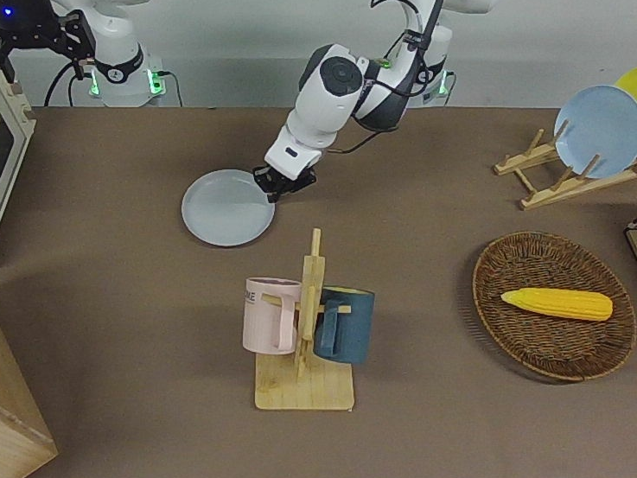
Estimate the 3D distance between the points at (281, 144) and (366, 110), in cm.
15.3
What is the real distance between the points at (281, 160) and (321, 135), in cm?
7.8
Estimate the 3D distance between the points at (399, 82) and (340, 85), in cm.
13.9
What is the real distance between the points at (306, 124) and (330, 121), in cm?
4.0
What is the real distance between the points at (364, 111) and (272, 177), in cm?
21.6
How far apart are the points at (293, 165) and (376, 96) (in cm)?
17.9
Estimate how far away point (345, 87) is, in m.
0.797
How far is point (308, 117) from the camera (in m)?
0.835
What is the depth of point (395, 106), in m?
0.877
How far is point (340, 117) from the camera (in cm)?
82.7
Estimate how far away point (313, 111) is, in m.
0.823
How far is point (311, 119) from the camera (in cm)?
83.4
